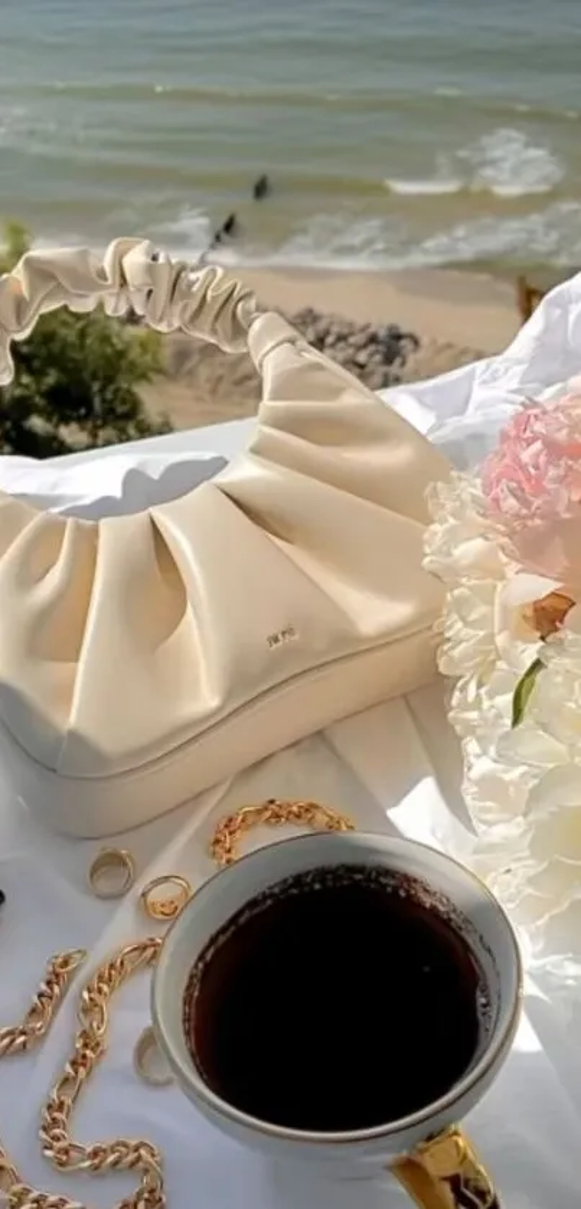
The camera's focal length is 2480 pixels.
(1) I'm curious how wide the dark black coffee is.
Solution: ~7.3 cm
(2) Estimate how far from the lens the dark black coffee is.
Solution: ~60.8 cm
